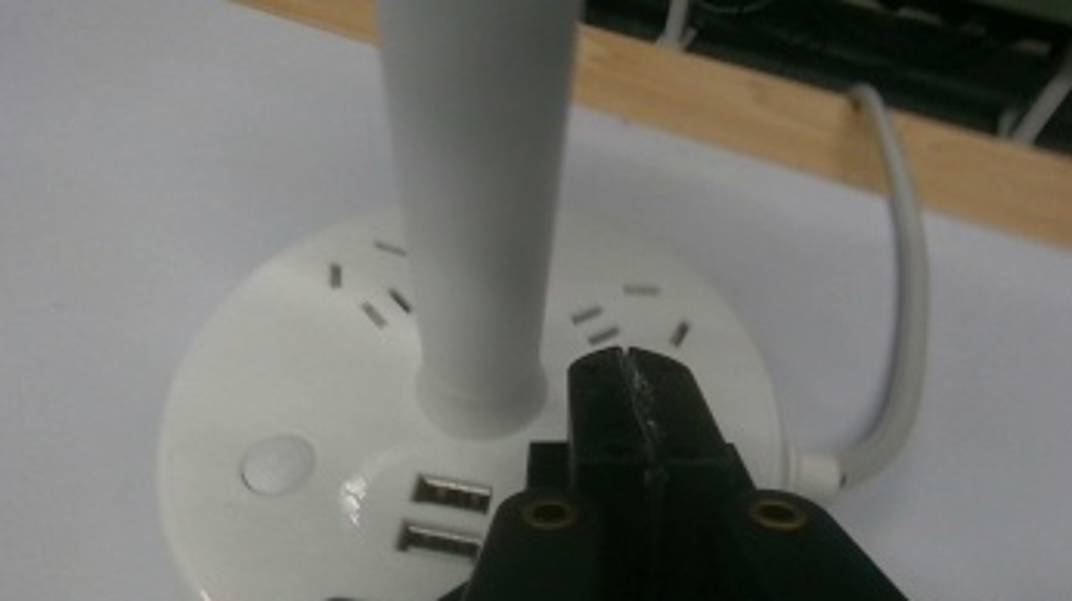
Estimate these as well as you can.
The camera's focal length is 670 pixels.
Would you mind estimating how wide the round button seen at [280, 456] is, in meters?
0.012

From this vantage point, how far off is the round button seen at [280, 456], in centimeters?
11.5

